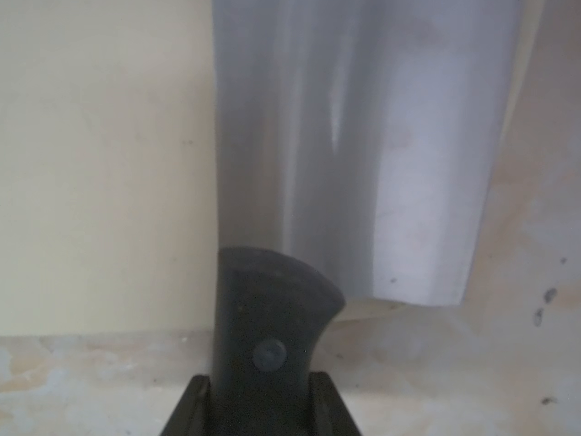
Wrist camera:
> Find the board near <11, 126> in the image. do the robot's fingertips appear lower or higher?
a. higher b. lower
b
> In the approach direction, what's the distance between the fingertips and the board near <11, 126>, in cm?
1.1 centimetres
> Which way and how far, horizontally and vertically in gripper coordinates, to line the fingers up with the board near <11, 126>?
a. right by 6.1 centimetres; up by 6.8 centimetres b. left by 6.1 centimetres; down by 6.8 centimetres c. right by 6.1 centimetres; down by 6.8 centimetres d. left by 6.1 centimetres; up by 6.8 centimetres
d
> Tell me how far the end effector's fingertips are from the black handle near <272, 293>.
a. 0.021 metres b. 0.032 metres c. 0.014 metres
b
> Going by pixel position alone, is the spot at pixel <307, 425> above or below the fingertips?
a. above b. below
b
